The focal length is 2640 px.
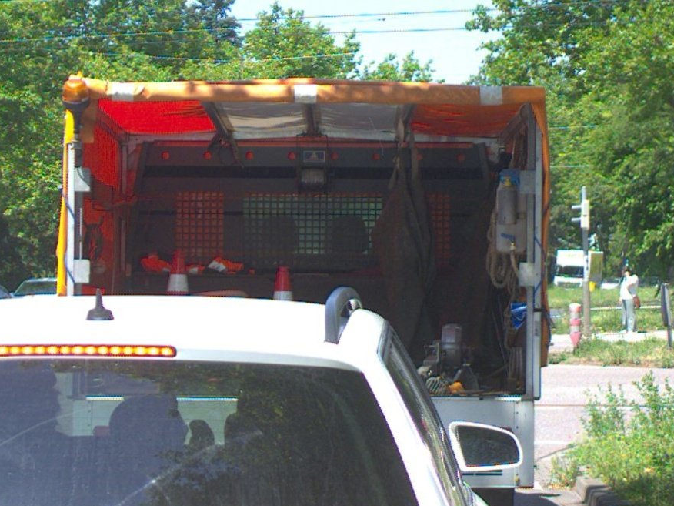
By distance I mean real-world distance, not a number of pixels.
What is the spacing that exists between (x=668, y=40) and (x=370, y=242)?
4679 cm

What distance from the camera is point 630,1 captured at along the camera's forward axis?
7248cm

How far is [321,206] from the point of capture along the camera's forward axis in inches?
593

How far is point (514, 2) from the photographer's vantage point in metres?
70.3

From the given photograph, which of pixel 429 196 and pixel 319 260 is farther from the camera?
pixel 319 260

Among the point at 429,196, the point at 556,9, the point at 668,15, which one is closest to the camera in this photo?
the point at 429,196

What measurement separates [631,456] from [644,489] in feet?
8.30

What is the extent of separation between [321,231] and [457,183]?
83 cm

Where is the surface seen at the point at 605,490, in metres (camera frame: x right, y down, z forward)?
(1.78, 1.56, 17.48)

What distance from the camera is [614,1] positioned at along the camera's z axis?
7151 centimetres

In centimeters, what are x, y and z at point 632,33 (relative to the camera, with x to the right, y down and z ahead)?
(767, -566, 6896)

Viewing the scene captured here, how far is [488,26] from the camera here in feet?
231

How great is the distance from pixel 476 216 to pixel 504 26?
183 feet

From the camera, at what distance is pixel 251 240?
1507 centimetres

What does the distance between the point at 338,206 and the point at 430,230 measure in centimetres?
149

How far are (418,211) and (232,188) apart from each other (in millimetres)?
1802

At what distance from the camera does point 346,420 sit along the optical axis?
456cm

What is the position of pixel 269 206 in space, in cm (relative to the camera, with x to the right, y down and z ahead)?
(-38, -27, 1501)

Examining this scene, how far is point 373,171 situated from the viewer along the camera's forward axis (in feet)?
49.2

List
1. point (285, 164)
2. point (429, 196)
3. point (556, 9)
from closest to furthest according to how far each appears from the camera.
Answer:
point (429, 196), point (285, 164), point (556, 9)

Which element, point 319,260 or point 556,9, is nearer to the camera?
point 319,260

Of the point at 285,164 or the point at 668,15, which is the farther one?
the point at 668,15

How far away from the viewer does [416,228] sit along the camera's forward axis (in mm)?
13549
